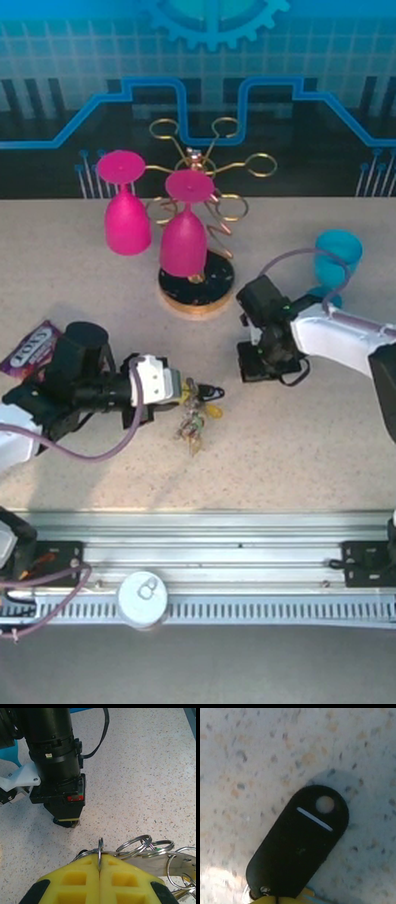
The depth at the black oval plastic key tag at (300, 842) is 9.1 cm.
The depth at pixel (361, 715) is 8.5 cm.
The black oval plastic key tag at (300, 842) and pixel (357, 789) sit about 2.7 cm from each other.
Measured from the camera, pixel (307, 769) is 8.9 cm away.
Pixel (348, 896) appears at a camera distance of 9.8 cm.
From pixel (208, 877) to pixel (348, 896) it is 5.5 cm.
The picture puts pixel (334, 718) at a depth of 8.6 cm.
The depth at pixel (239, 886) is 10.1 cm.
